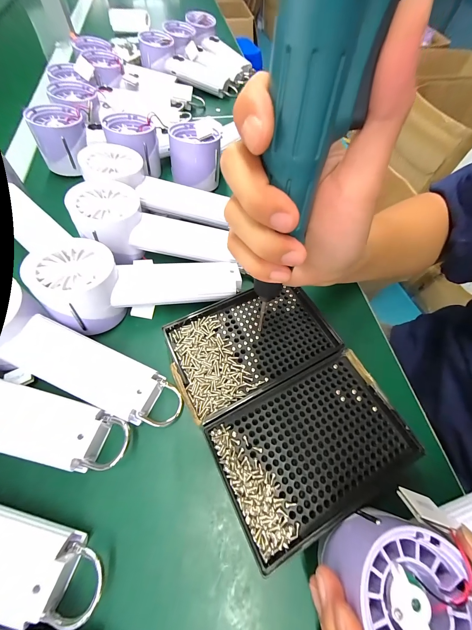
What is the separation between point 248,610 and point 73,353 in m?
0.209

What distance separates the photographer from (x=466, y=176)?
250 millimetres

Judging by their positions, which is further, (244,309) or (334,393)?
(244,309)

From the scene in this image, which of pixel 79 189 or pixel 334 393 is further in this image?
pixel 79 189

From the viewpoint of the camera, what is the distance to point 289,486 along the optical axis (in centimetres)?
16.8

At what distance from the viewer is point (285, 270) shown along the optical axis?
0.487 ft

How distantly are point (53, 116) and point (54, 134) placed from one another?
0.045 m

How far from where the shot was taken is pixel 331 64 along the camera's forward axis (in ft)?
0.296

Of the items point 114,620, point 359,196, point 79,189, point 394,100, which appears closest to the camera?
point 394,100

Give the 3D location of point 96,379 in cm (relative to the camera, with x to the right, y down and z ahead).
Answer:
(-11.0, 5.1, 18.8)

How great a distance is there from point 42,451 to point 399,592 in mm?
221

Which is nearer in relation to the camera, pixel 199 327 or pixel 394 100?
pixel 394 100

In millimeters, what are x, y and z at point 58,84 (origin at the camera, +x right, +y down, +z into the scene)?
(-247, -320, 333)

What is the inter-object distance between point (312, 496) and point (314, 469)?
0.053 feet

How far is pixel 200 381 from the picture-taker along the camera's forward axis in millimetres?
194

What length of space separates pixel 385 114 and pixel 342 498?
219mm

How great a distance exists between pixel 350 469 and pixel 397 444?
0.043 m

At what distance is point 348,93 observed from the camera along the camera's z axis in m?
0.099

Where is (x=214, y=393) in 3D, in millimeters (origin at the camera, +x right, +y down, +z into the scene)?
(-17, 63, 191)

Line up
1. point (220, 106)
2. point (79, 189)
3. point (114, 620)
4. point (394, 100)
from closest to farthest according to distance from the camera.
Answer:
point (394, 100), point (114, 620), point (79, 189), point (220, 106)

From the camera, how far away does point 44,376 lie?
0.184 m

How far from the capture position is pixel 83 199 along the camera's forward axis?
228mm

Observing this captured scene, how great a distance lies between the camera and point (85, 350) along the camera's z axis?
194 millimetres
